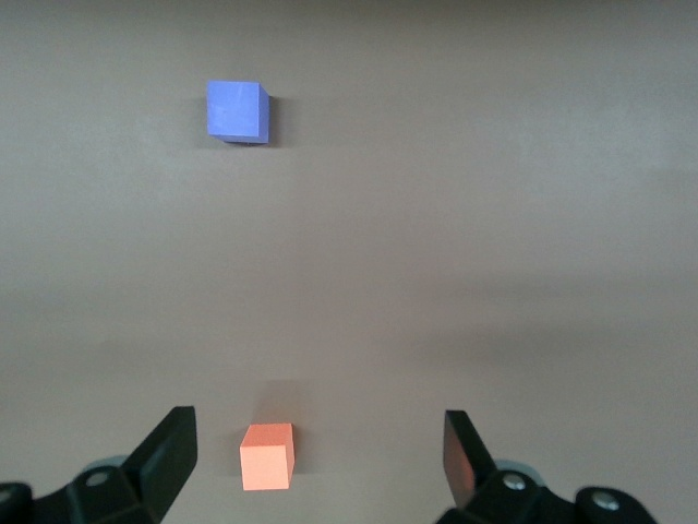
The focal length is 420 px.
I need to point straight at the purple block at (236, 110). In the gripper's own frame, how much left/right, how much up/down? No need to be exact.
The alignment correction needed for the purple block at (236, 110) in the end effector's frame is 12 cm left and 20 cm up.
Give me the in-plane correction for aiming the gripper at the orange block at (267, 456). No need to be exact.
Move the gripper 10 cm left and 24 cm down.
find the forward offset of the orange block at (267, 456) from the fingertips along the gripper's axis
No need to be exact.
Around 36 cm forward.
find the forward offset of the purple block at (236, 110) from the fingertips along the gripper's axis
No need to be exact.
Estimated 34 cm.
